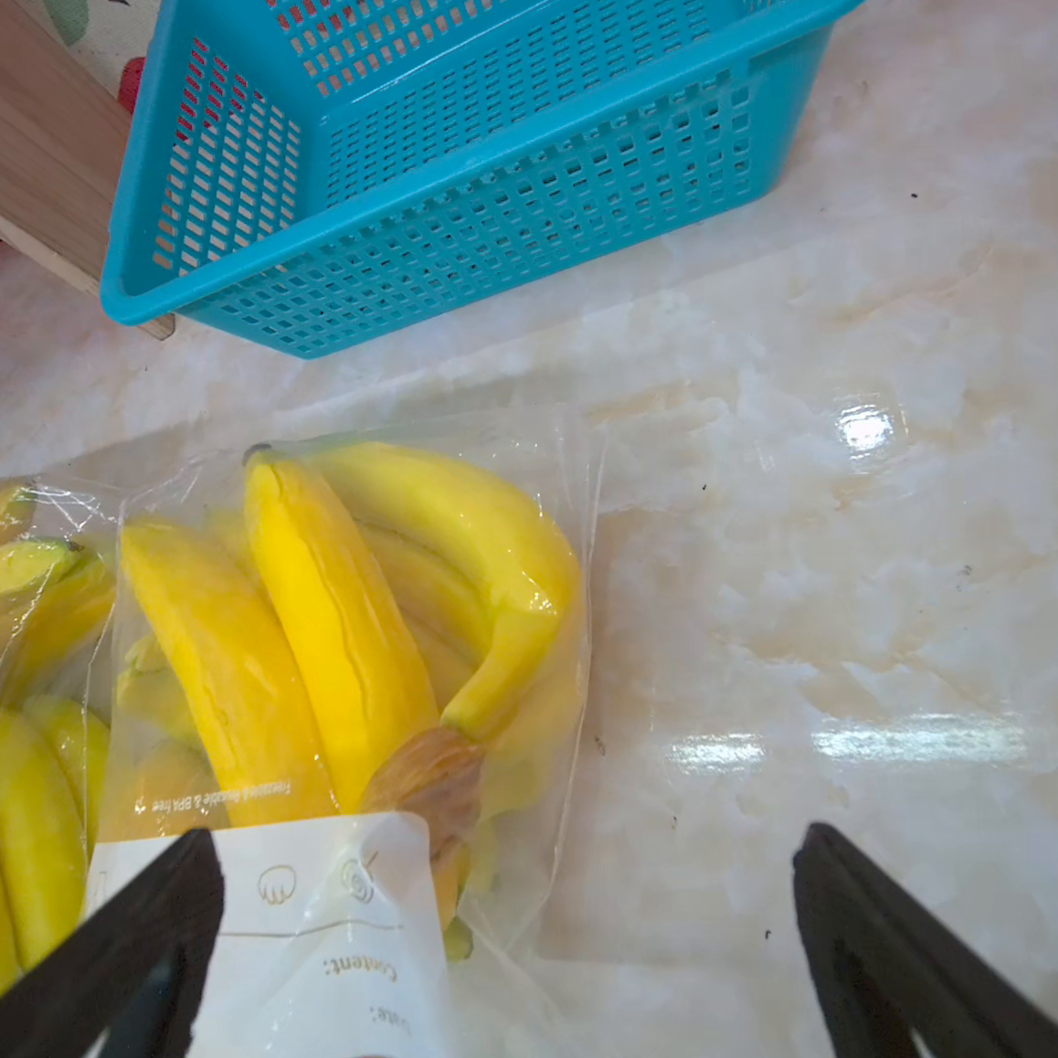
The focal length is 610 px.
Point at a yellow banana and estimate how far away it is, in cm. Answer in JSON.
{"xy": [365, 672], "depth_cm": 18.3}
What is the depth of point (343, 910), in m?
0.150
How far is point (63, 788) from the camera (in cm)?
27.8
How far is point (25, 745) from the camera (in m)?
0.284
